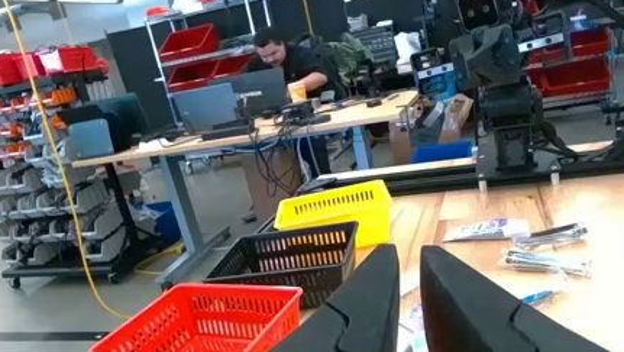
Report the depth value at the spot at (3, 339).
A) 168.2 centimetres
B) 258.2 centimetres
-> B
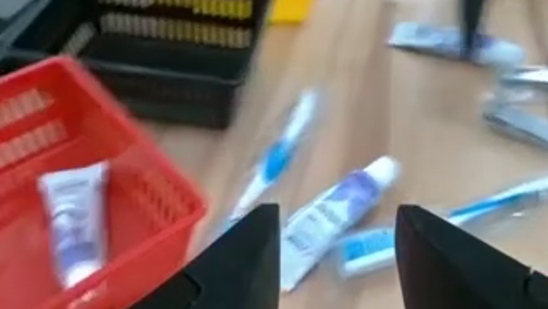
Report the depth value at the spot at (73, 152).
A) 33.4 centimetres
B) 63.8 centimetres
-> A
